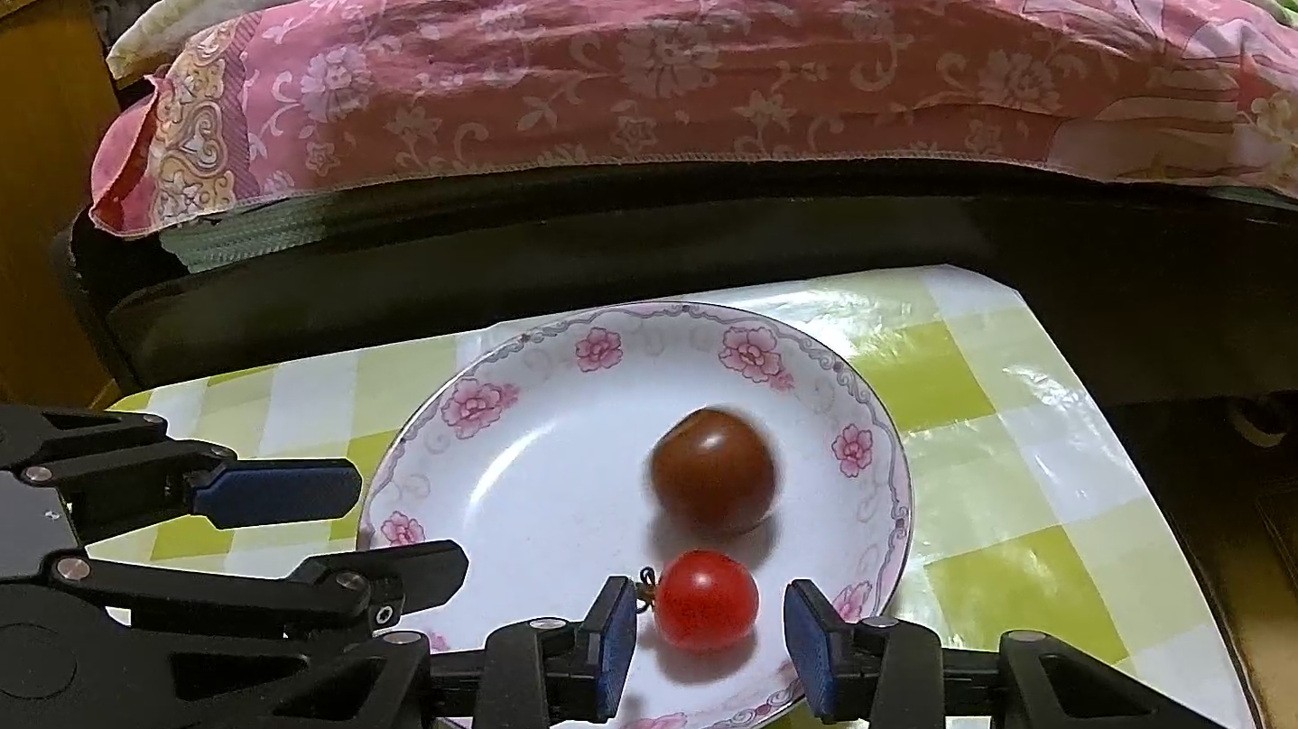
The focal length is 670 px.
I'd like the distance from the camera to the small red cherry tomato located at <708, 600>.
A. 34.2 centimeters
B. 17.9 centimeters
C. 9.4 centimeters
B

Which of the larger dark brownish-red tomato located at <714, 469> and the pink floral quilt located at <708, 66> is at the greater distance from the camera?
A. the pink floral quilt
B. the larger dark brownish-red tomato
A

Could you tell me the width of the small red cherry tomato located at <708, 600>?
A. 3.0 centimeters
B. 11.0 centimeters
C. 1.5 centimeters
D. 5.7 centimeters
A

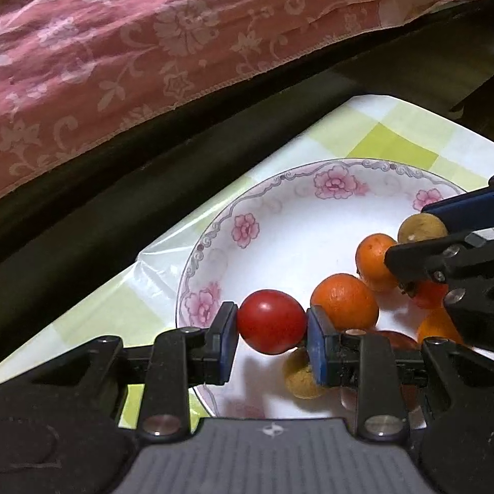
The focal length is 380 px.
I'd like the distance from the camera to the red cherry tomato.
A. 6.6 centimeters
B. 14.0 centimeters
B

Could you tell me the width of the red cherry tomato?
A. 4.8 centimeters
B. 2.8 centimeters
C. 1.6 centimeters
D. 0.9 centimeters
B

